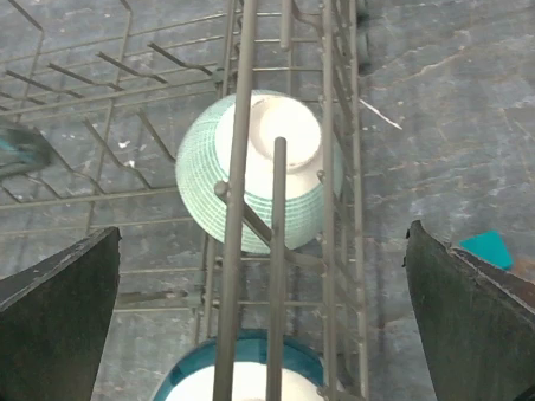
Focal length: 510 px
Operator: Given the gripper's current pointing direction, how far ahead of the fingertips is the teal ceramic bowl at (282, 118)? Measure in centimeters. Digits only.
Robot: 13.7
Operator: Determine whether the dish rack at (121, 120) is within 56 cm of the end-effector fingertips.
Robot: Yes
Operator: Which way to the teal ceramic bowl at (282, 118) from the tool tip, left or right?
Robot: right
